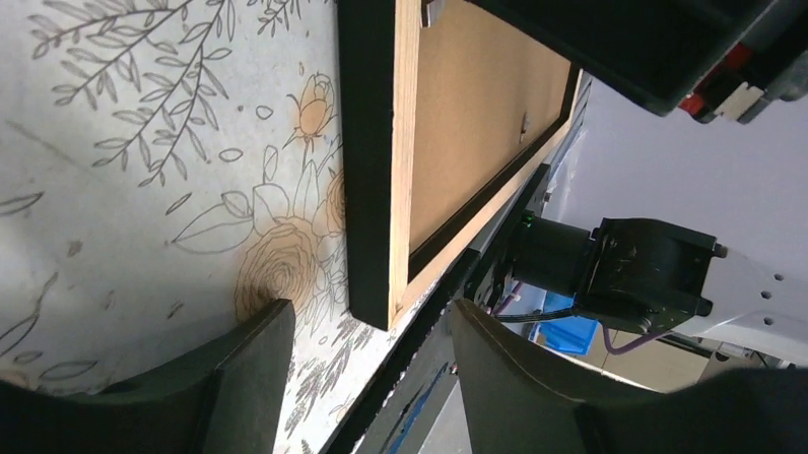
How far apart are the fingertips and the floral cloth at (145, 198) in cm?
About 7.9 cm.
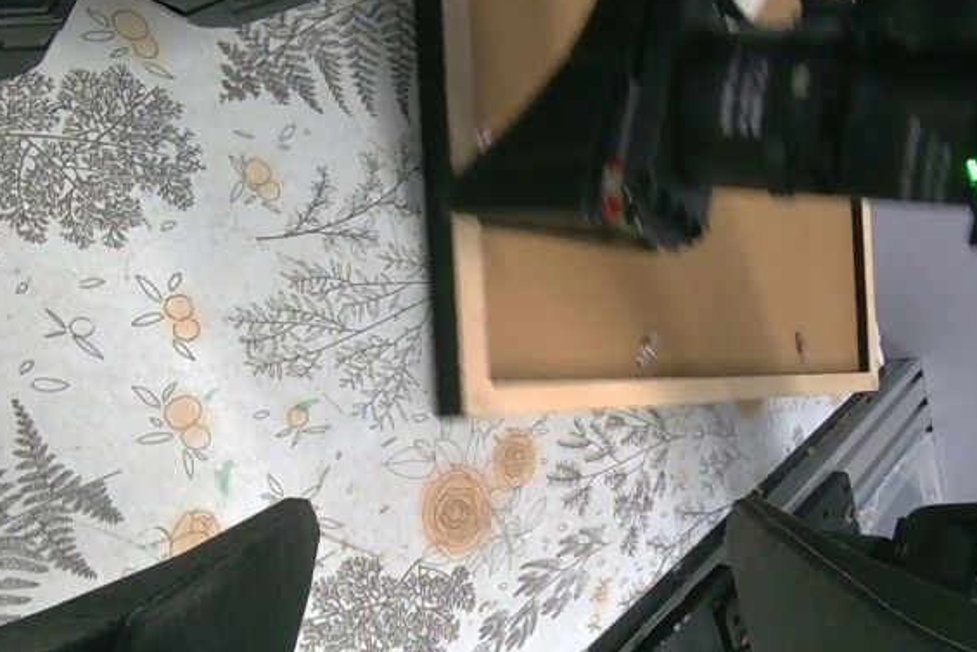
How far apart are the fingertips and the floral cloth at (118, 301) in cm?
About 17.6 cm.
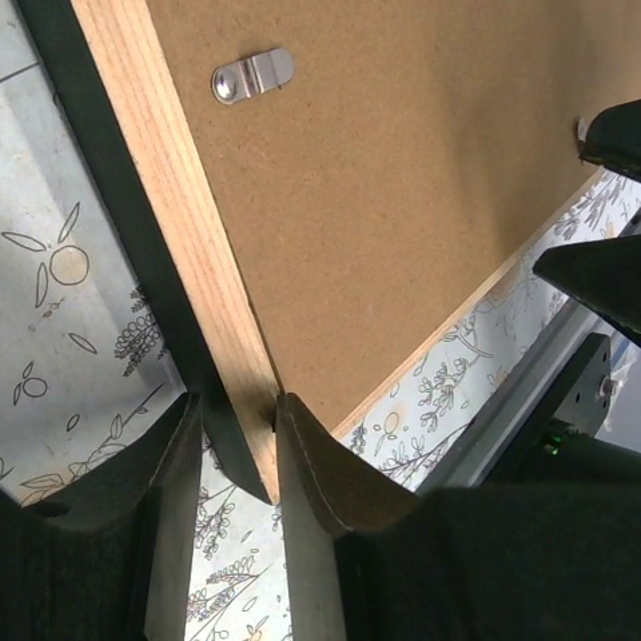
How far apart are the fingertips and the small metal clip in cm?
About 7.8 cm.
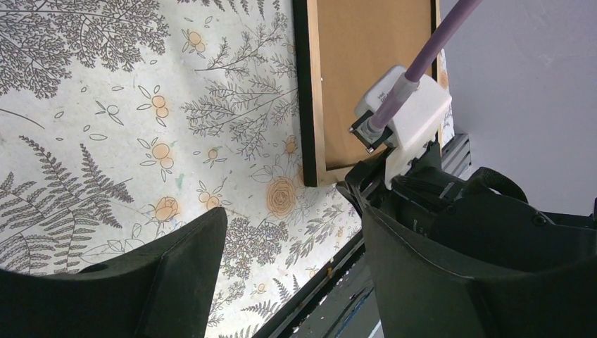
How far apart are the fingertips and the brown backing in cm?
About 32.7 cm.
